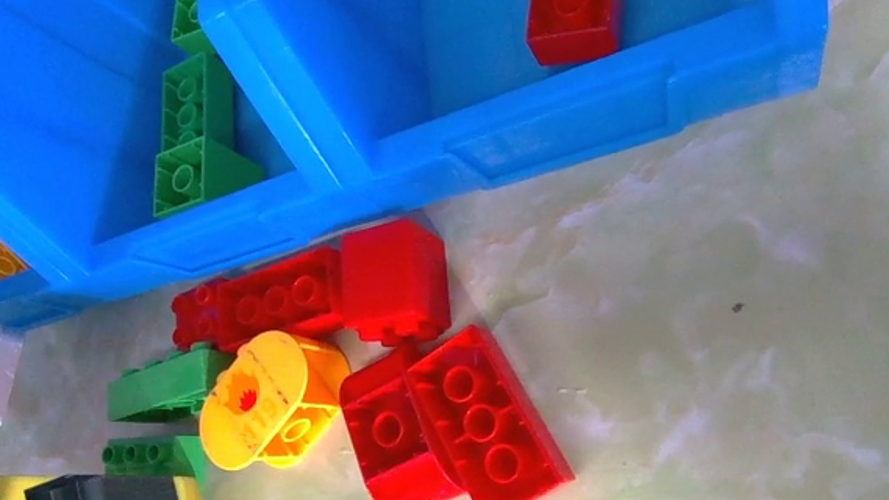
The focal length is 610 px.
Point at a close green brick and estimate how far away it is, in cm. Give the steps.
Location: (199, 88)
Edges: (163, 102), (233, 102)
Span in pixels = 233 - 163 = 70 px
Actual span: about 3.8 cm
Depth = focal length * actual span / span in pixels = 610 * 3.8 / 70 = 33.1 cm
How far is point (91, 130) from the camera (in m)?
0.287
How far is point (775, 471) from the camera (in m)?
0.192
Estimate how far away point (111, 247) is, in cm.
26.8
